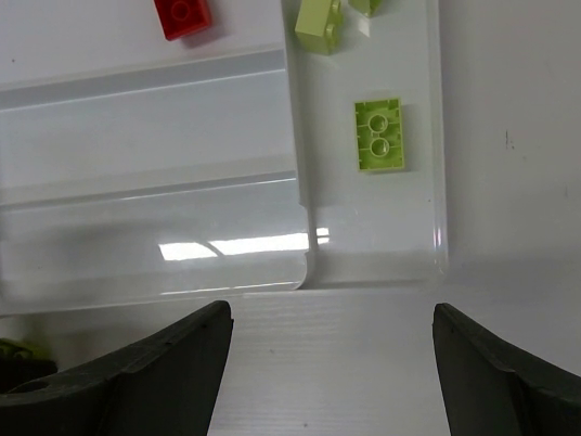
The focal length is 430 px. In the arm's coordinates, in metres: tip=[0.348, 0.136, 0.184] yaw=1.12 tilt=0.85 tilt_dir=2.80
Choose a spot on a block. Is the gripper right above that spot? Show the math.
Block: pixel (378, 116)
Spot straight below the gripper: (367, 277)
Gap right in the picture ≈ 0.009 m
Gap up in the picture ≈ 0.111 m
Picture right, in the arm's axes = (cos(yaw), sin(yaw)) = (cos(1.12), sin(1.12)) = (0.436, 0.900)
Picture up, in the arm's axes = (-sin(yaw), cos(yaw)) = (-0.900, 0.436)
Move = gap right · picture right + gap up · picture up = 0.009 · (0.436, 0.900) + 0.111 · (-0.900, 0.436) = (-0.096, 0.056) m
New position = tip + move = (0.348, 0.136) + (-0.096, 0.056) = (0.252, 0.192) m
Length of the move = √((-0.096)² + 0.056²) = 0.111 m
Lined up (within 0.02 m)? 0.111 ≥ 0.02, so no
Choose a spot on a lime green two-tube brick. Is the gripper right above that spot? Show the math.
Lime green two-tube brick: pixel (321, 16)
Spot straight below the gripper: (367, 277)
Gap right in the picture ≈ -0.029 m
Gap up in the picture ≈ 0.172 m
Picture right, in the arm's axes = (cos(yaw), sin(yaw)) = (cos(1.12), sin(1.12)) = (0.436, 0.900)
Picture up, in the arm's axes = (-sin(yaw), cos(yaw)) = (-0.900, 0.436)
Move = gap right · picture right + gap up · picture up = -0.029 · (0.436, 0.900) + 0.172 · (-0.900, 0.436) = (-0.167, 0.049) m
New position = tip + move = (0.348, 0.136) + (-0.167, 0.049) = (0.181, 0.185) m
Length of the move = √((-0.167)² + 0.049²) = 0.174 m
Lined up (within 0.02 m)? 0.174 ≥ 0.02, so no
